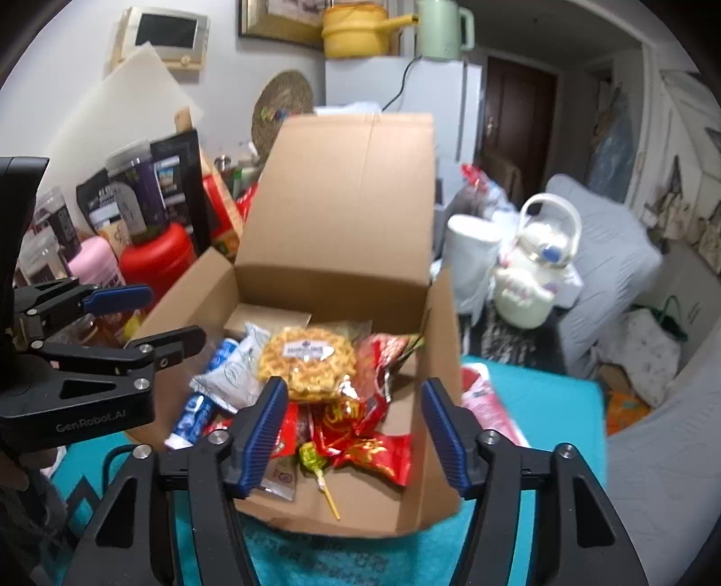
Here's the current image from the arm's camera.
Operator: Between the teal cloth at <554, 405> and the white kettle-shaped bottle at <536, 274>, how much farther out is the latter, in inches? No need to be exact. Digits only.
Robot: 2
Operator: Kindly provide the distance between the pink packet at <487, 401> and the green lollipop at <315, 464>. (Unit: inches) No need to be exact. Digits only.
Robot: 7
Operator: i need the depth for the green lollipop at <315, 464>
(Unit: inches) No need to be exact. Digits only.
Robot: 8
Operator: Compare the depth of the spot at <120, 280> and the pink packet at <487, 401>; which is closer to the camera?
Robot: pink packet at <487, 401>
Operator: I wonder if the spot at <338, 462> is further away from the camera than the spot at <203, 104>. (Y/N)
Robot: N
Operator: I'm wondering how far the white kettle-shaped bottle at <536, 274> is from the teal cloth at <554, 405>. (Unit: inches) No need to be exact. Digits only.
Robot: 7
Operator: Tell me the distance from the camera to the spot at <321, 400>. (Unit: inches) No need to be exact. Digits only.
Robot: 9
